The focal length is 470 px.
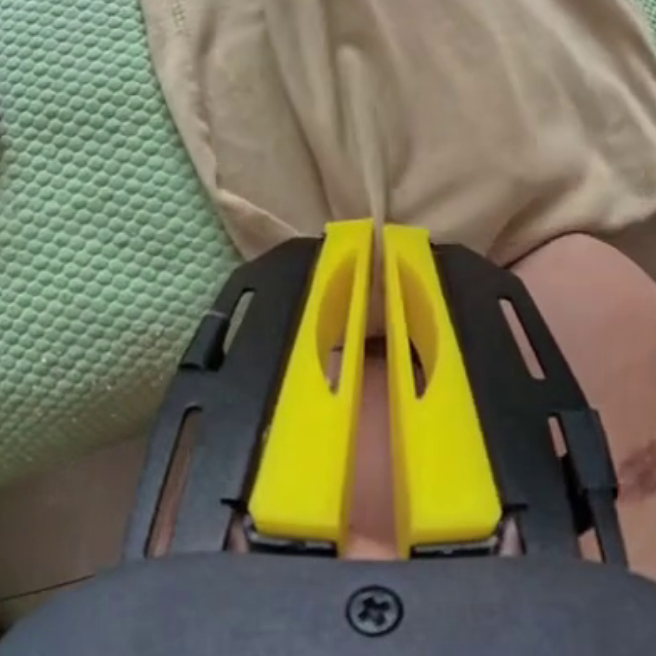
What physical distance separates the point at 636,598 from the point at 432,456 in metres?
0.04

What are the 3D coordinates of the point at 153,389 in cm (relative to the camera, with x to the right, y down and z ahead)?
(-9.4, 3.4, 24.6)

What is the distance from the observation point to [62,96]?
196 millimetres

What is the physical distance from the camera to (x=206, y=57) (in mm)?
204

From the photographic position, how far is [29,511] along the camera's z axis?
0.65 m

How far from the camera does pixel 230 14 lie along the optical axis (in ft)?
0.66

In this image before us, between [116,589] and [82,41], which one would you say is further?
[82,41]

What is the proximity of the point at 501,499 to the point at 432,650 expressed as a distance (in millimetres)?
27

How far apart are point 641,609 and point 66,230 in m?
0.25

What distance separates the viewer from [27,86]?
19.1 cm

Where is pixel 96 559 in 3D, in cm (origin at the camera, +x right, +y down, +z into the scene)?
(-37.8, 38.2, 67.9)

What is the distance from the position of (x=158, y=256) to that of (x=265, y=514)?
0.18 meters

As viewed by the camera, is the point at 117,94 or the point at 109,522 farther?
the point at 109,522

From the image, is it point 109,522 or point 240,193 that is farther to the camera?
point 109,522

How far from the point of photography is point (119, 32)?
7.75 inches

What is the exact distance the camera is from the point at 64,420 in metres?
0.24

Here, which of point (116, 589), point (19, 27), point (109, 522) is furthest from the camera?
point (109, 522)

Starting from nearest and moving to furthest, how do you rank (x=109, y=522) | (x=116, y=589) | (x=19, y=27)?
1. (x=116, y=589)
2. (x=19, y=27)
3. (x=109, y=522)

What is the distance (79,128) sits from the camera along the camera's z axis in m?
0.20

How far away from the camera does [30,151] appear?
200mm

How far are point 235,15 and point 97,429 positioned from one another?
23.4 centimetres

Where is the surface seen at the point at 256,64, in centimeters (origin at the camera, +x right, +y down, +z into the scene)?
(-3.8, -12.8, 20.8)

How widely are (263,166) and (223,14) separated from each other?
0.276 feet
